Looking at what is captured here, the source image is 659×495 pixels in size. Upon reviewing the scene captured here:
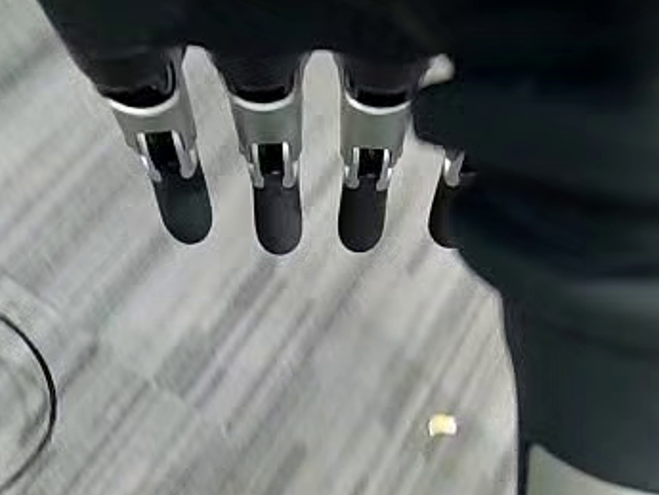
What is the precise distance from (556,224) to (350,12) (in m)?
0.038

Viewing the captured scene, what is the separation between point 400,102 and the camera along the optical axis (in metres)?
0.136

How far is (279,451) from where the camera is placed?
2.373 feet

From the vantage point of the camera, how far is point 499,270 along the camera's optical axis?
0.202 ft

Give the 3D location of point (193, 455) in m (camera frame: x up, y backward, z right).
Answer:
(-0.240, -0.666, -0.157)

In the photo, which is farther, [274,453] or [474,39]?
[274,453]

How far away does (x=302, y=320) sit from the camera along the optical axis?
777 millimetres

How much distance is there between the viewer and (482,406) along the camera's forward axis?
37.02 inches

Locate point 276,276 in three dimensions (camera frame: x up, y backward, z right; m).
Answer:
(-0.038, -0.768, -0.067)

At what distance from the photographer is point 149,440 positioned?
0.644m

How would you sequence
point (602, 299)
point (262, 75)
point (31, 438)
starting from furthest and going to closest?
point (31, 438) > point (262, 75) > point (602, 299)

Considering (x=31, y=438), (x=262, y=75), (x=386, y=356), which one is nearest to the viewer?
(x=262, y=75)

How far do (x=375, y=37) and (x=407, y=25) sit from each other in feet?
0.041

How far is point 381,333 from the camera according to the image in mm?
845

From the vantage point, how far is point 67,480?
594mm

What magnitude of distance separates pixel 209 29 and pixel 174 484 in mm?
652

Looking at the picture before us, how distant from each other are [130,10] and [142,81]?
0.038 m

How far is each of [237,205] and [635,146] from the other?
2.376 ft

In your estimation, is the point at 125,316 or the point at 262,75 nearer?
the point at 262,75

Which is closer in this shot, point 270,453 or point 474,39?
point 474,39

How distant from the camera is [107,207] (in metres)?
0.677

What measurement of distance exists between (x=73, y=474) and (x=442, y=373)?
536mm

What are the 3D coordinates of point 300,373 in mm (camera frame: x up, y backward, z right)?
(-164, -762, -37)
